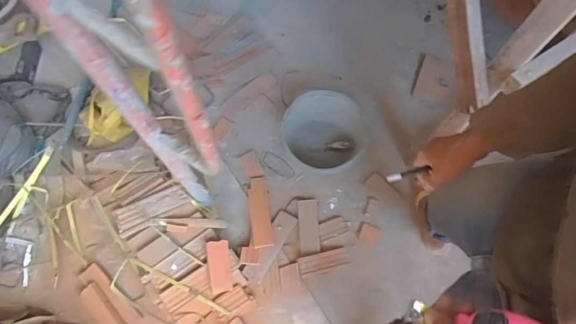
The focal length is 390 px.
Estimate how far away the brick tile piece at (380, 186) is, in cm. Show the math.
Edges: (371, 174), (400, 204)
Physical size ≈ 13.6 cm
Size in the image = sqrt((400 - 371)^2 + (204 - 174)^2) = 42 px
Depth = focal length * physical size / size in the image = 390 * 13.6 / 42 = 126.3 cm
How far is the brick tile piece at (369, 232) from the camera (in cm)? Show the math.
Edges: (359, 230), (380, 238)
Physical size ≈ 7.2 cm
Size in the image = sqrt((380 - 359)^2 + (238 - 230)^2) = 22 px
Depth = focal length * physical size / size in the image = 390 * 7.2 / 22 = 127.6 cm
